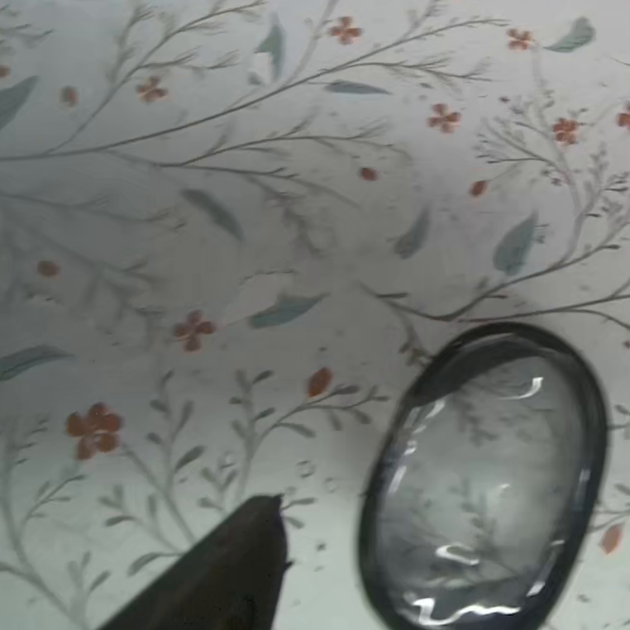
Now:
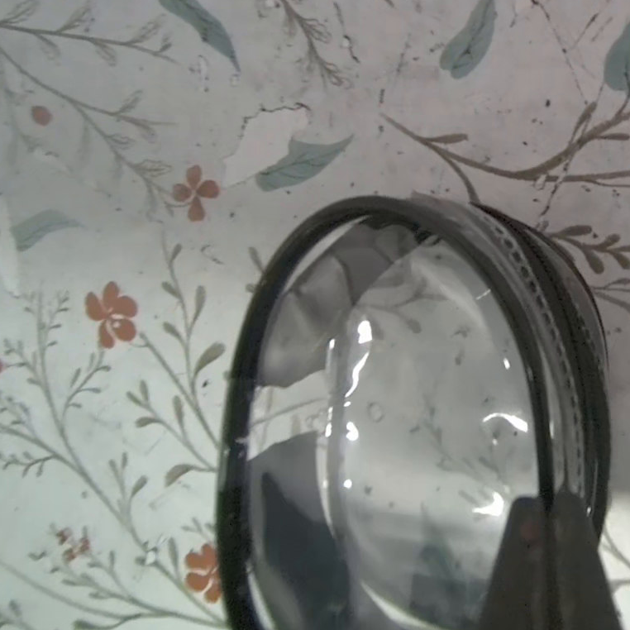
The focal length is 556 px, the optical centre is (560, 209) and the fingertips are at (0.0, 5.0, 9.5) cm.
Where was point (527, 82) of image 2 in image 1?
[447, 263]
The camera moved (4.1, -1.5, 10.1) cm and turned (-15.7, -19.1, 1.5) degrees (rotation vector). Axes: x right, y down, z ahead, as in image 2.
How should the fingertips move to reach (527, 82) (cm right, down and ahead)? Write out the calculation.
Same point in image 1: (447, 263)
Lens distortion: small
With the camera's turn undone = (447, 263) rotated by (15.7, 19.1, -1.5) degrees = (635, 109)
Parallax in x = 635 - 527 = 108 px
Pixels from centre = 635 - 560 = 75 px
Depth = (focal length * move right - pixels from centre * move ahead) / parallax = (556 * 4.1 - 75 * 10.1) / 108 = (2279.6 - 757.5) / 108 = 1522.1 / 108 = 14.1 cm
Right of the camera ≈ -0.8 cm
Down from the camera ≈ -3.0 cm
From the fingertips = (right, down, depth) - fingertips = (-0.8, -3.0, 14.1) - (0.0, 5.0, 9.5) = (-0.8, -8.0, 4.6) cm
Would the fingertips close on that exact spot? no
